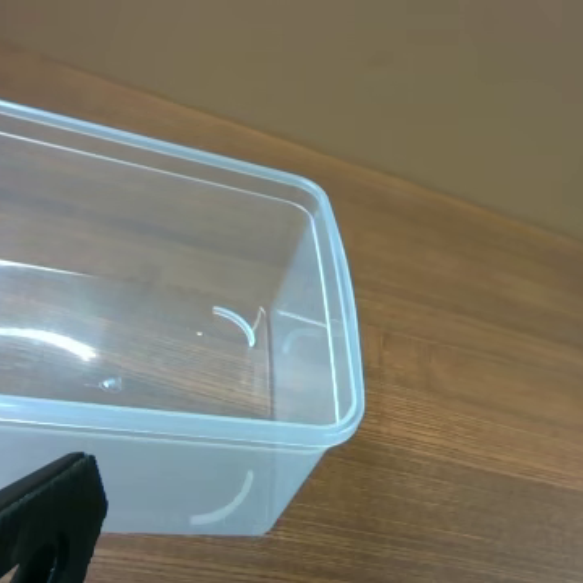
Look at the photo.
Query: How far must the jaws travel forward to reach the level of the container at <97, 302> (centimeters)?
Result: Roughly 21.3 centimeters.
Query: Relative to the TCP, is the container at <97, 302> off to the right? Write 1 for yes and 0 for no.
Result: 0
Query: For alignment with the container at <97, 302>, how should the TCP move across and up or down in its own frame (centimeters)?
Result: Left 15.8 centimeters, down 7.3 centimeters.
